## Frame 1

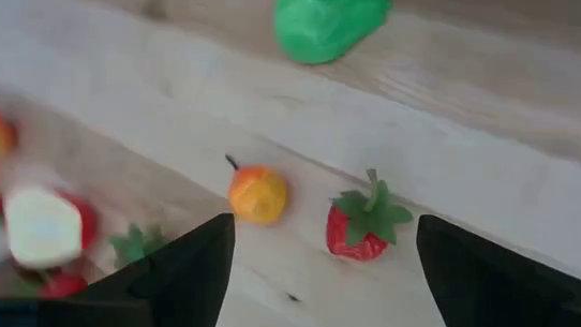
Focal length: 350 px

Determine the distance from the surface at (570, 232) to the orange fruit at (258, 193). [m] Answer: About 0.142m.
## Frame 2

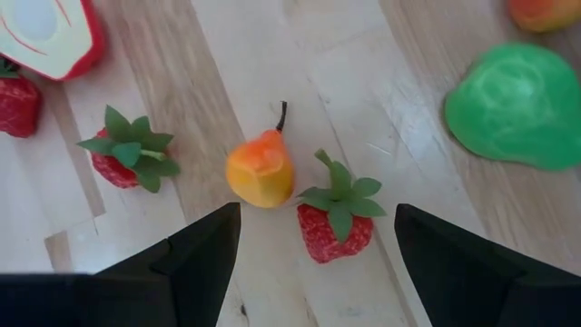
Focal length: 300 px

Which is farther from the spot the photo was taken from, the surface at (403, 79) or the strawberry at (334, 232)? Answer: The surface at (403, 79).
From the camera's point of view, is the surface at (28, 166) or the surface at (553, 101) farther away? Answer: The surface at (28, 166).
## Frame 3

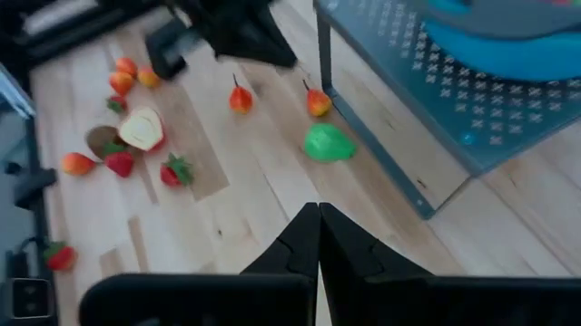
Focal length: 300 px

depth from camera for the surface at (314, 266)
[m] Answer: About 0.062m.
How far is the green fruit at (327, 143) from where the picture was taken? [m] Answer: About 0.347m.
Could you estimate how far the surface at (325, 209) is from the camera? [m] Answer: About 0.098m.
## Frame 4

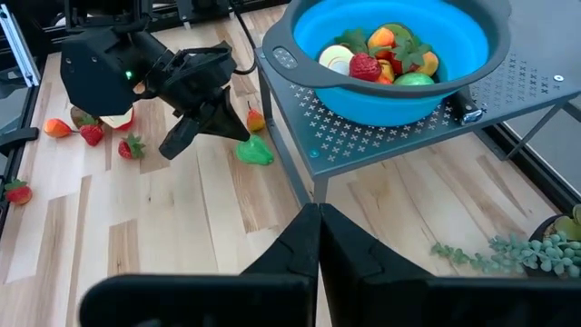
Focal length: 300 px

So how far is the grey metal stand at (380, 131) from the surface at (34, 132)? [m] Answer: About 0.565m.
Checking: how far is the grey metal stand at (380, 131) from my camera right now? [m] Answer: About 0.303m.
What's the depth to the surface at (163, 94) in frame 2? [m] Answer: About 0.160m.
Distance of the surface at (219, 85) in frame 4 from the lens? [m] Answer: About 0.368m.
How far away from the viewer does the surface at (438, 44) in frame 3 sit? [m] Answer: About 0.227m.
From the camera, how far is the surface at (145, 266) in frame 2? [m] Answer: About 0.060m.
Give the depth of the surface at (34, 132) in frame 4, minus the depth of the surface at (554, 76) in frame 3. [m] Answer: 0.323m.
